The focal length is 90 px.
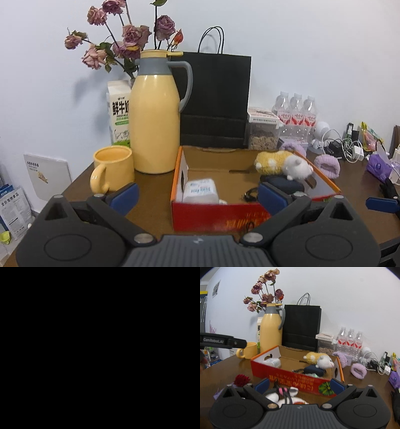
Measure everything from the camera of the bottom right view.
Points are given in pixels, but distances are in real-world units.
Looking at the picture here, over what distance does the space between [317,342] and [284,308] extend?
323 millimetres

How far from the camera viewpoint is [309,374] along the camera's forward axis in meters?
0.29

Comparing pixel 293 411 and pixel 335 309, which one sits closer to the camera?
pixel 293 411

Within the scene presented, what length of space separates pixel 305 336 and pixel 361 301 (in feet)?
1.65

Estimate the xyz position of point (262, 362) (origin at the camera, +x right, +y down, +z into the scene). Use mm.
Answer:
(-161, 22, 380)

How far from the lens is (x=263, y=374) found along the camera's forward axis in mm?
314

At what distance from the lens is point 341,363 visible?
0.45 m

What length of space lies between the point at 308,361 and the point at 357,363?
260 millimetres

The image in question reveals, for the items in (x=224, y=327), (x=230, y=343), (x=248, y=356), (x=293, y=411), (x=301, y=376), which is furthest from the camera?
(x=224, y=327)

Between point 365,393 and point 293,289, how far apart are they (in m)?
0.78

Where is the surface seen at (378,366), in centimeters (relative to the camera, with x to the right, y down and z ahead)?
(55.5, 6.6, 48.7)

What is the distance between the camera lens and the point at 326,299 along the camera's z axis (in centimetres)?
55.1

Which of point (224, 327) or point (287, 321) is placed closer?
point (287, 321)

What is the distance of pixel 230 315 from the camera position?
0.90 meters

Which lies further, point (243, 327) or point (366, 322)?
point (243, 327)

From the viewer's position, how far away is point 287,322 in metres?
0.60

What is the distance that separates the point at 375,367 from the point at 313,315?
21.79 inches

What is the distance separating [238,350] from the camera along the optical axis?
0.41 m

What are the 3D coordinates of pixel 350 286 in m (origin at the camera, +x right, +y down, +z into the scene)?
(0.362, -0.514, 0.449)

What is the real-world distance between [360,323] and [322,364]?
0.49 meters

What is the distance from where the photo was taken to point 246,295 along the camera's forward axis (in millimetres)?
736

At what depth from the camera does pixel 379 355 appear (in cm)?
53.6

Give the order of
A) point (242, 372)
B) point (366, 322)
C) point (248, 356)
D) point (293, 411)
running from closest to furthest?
point (293, 411)
point (242, 372)
point (248, 356)
point (366, 322)
